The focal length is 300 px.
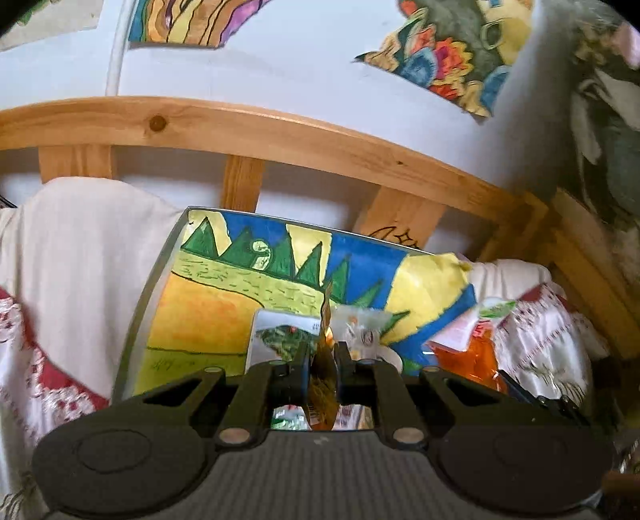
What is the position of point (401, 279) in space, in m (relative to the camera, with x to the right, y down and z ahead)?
(0.097, 0.001, 0.356)

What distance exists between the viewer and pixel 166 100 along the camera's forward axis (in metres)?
0.234

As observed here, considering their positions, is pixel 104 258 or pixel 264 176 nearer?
pixel 104 258

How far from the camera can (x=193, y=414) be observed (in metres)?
0.065

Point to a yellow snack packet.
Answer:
[324,361]

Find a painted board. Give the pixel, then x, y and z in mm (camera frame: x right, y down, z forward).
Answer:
(225,297), at (-99, 19, 292)

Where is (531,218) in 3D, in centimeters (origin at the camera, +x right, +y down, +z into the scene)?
(38.2, -11.0, 43.8)

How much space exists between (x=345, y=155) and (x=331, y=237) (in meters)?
0.098

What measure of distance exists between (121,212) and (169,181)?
7.2cm

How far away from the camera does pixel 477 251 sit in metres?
0.518

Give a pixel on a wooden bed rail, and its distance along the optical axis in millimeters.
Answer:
(280, 131), 283 millimeters

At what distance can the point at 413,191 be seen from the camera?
0.366 m

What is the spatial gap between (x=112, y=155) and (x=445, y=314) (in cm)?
43.7

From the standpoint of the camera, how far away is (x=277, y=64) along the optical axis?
0.284 metres

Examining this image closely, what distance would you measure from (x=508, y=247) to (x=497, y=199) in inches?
4.98

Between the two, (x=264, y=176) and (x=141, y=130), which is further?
(x=264, y=176)

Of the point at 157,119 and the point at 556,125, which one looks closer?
the point at 157,119

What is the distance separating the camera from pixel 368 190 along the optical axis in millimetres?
369

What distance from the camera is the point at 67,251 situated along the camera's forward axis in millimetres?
215

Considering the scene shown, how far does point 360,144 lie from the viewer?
0.309 meters
